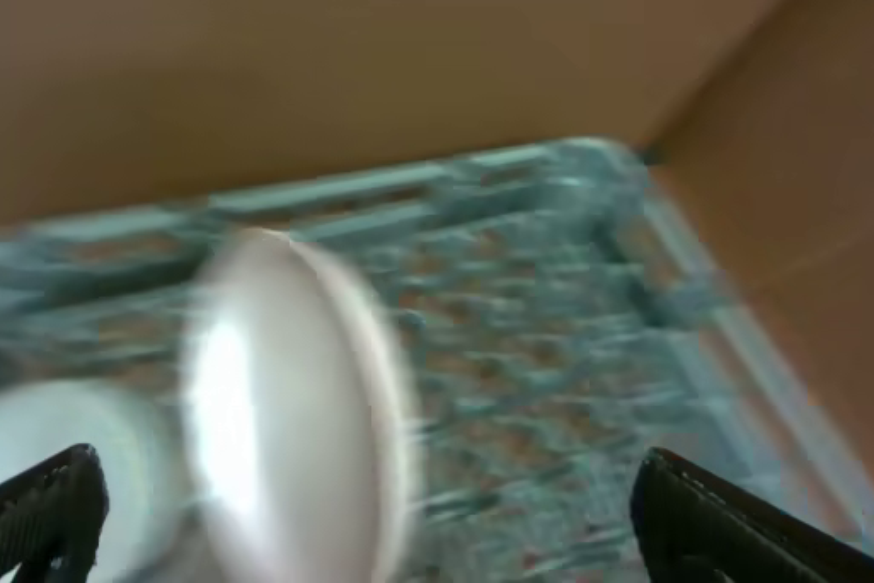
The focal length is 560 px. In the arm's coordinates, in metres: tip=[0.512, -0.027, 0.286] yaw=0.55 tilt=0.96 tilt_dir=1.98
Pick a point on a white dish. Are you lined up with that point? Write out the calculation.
White dish: at (304, 394)
Where the gripper would land if it went straight down: (276, 550)
Offset right in the picture ≈ 0.006 m
Offset up in the picture ≈ 0.073 m
Picture right, in the arm's axes = (cos(yaw), sin(yaw)) = (cos(0.55), sin(0.55)) = (0.853, 0.523)
Picture up, in the arm's axes = (-sin(yaw), cos(yaw)) = (-0.523, 0.853)
Move = offset right × picture right + offset up × picture up = 0.006 × (0.853, 0.523) + 0.073 × (-0.523, 0.853) = (-0.033, 0.065) m
New position = tip + move = (0.512, -0.027) + (-0.033, 0.065) = (0.479, 0.038) m
Distance to move = √((-0.033)² + 0.065²) = 0.073 m
Lined up (within 0.02 m)? 0.073 ≥ 0.02, so no
